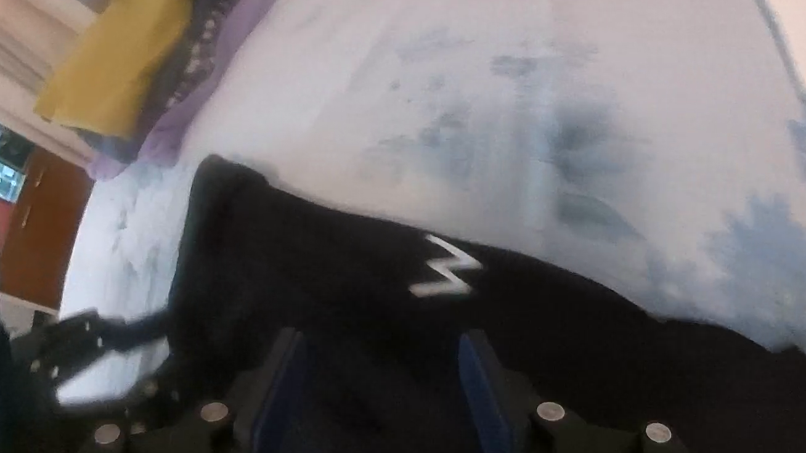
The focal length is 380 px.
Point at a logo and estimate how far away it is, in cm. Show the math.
Position in the image: (450, 286)
Edge pixels: (439, 295), (455, 247)
Apparent span = √((455 − 439)² + (295 − 247)²) = 51 px
True span ≈ 2.1 cm
Depth = focal length × true span / apparent span = 380 × 2.1 / 51 = 15.6 cm
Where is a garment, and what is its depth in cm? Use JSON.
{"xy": [98, 91], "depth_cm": 29.6}
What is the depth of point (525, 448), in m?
0.07
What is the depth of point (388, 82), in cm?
21.9
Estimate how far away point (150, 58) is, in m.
0.28
